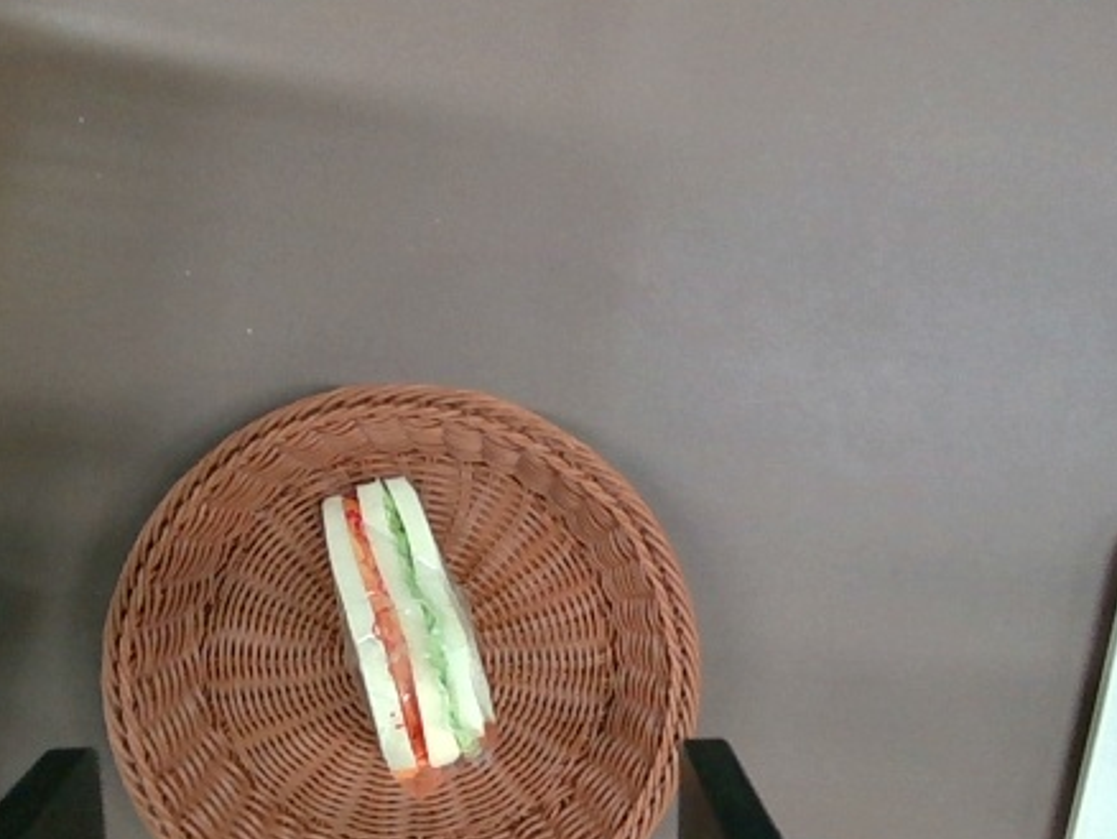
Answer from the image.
If your backpack had only a little room left, which would be easier to squeeze in: the sandwich at (409,628) or the basket at (246,748)? the sandwich
Is it a mistake to try to cover the basket at (246,748) with a cloth cut exactly to the outline of the sandwich at (409,628)? yes
Pushing the basket at (246,748) rightward: does that bring it nearer the image centre? yes
